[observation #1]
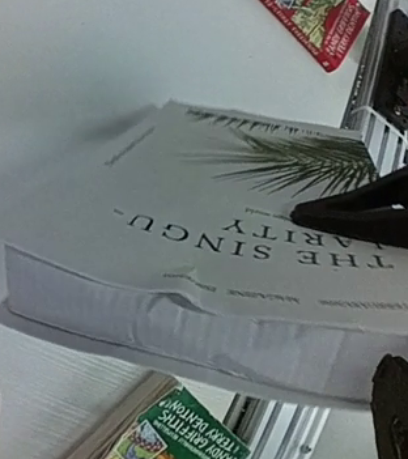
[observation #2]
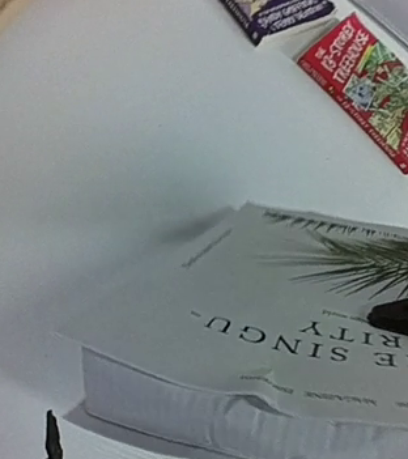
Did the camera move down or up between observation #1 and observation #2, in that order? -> Up
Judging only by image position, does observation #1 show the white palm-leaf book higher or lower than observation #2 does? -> Higher
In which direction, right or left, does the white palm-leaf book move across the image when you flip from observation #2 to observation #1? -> Left
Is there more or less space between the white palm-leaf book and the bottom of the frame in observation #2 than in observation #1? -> Less
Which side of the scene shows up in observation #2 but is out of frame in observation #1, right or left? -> Left
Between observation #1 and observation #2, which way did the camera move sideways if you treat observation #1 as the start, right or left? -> Left
